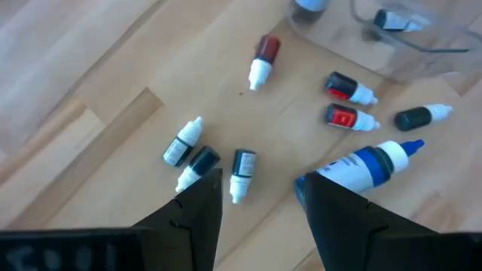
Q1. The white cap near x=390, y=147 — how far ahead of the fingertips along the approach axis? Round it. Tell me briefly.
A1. About 10 centimeters, forward only.

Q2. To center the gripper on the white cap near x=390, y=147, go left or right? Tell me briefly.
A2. Right for the white cap near x=390, y=147.

